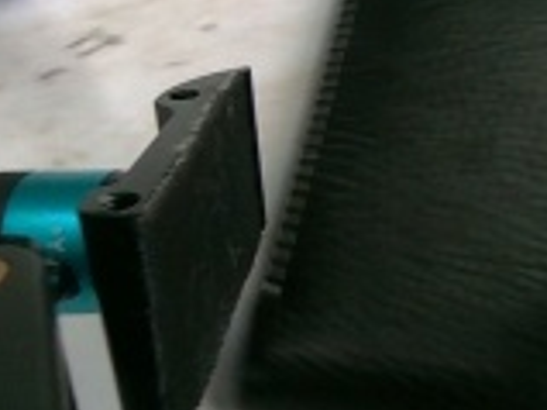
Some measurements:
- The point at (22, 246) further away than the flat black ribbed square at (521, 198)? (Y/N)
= N
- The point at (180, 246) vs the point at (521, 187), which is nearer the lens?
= point at (180, 246)
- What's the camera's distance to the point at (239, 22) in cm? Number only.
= 14.9
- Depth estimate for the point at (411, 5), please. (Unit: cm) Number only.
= 13.7
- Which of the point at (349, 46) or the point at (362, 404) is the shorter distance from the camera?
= point at (362, 404)
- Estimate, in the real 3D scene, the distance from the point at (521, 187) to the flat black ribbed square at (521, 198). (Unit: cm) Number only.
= 0.2
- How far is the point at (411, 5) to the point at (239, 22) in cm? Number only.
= 3.4
